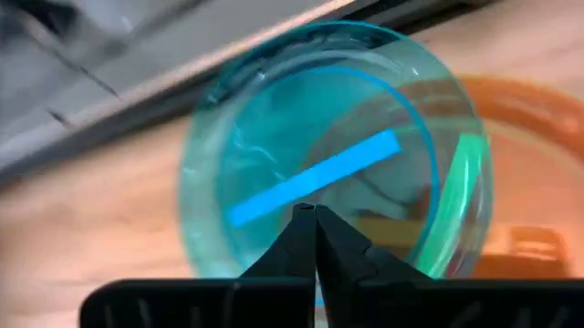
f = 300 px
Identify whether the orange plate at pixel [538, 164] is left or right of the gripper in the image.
right
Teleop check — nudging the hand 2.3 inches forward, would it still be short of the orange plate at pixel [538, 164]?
no
